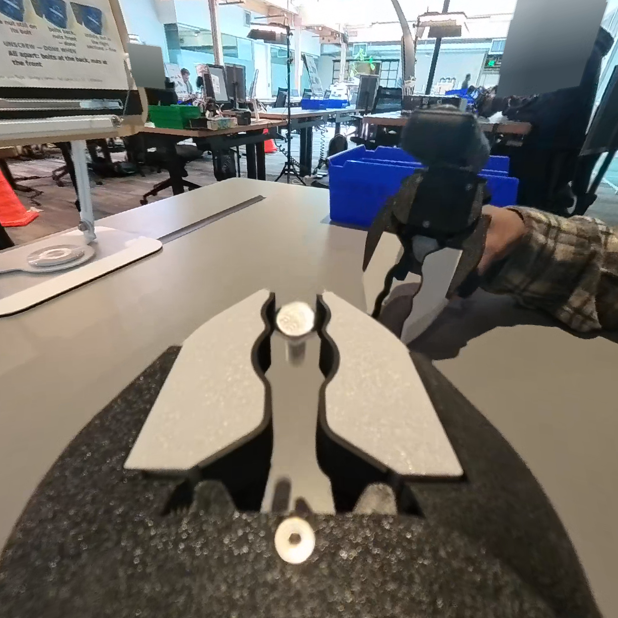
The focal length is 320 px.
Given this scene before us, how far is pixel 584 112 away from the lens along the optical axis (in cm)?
151.2

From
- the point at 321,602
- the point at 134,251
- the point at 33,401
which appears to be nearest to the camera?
the point at 321,602

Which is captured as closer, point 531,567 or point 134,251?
point 531,567

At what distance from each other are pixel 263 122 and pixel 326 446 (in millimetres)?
3141

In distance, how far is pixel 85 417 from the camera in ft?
0.714

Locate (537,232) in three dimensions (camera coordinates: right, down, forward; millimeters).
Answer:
(209, -71, 306)

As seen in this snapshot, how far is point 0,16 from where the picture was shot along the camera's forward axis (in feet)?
0.959

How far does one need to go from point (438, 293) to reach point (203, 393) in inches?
9.26

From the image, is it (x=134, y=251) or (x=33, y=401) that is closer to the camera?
(x=33, y=401)

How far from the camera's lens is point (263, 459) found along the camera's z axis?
0.245 feet

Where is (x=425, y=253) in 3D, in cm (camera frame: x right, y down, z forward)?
(10.3, -5.0, 29.3)

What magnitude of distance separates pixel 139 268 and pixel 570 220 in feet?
1.563

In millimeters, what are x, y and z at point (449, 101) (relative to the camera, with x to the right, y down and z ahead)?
(721, -1072, 1719)

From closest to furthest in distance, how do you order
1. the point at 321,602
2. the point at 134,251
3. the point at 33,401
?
the point at 321,602 < the point at 33,401 < the point at 134,251

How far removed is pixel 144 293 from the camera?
36.0 centimetres

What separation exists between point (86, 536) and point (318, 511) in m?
0.151

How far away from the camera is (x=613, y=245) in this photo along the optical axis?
30.7 cm

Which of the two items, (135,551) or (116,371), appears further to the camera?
(116,371)

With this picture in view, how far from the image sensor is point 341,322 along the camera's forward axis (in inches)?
4.20

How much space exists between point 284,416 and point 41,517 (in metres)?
0.181

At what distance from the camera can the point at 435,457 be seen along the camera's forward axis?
0.066 m

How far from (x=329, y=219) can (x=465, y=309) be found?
324 millimetres

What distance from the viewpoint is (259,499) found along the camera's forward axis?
17.8cm
